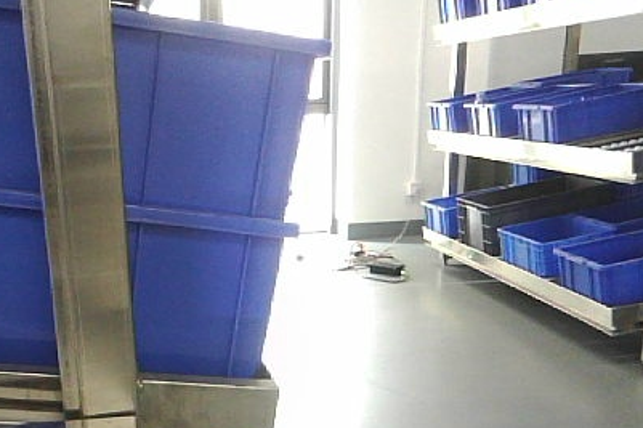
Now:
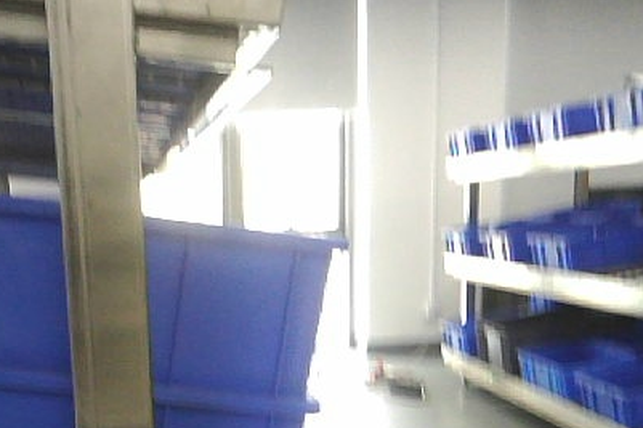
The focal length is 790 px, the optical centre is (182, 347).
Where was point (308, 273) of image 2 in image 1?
[288, 77]
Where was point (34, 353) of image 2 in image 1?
[1, 167]
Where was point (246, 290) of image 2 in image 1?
[224, 98]
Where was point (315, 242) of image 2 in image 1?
[296, 43]
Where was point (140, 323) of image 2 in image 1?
[111, 120]
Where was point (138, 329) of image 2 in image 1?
[109, 127]
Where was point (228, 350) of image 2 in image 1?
[206, 164]
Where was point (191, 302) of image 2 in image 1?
[166, 110]
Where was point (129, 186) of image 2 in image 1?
out of view
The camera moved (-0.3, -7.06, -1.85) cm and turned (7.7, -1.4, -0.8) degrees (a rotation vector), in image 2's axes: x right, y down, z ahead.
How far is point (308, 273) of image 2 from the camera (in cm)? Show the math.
Same point in image 1: (288, 77)
Lens distortion: small
Corrected for the turn = (288, 77) rotated by (-7.7, 1.4, 0.8) degrees = (307, 192)
Parallax in y = 192 − 273 = -81 px
Pixels from centre = 192 − 347 = -155 px
Depth = (focal length × move down − pixels from centre × move ahead) ÷ parallax = (790 × (-7.06) − (-155) × (-1.85)) ÷ (-81) = (-5577.4 − 286.75) ÷ (-81) = -5864.15 ÷ (-81) = 72.4 cm
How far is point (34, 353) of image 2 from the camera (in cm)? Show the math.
Same point in image 1: (1, 167)
Lens distortion: small
Corrected for the turn = (1, 167) rotated by (-7.7, 1.4, 0.8) degrees = (27, 274)
Parallax in y = 274 − 353 = -79 px
Pixels from centre = 274 − 347 = -73 px
Depth = (focal length × move down − pixels from centre × move ahead) ÷ parallax = (790 × (-7.06) − (-73) × (-1.85)) ÷ (-79) = (-5577.4 − 135.05) ÷ (-79) = -5712.45 ÷ (-79) = 72.3 cm
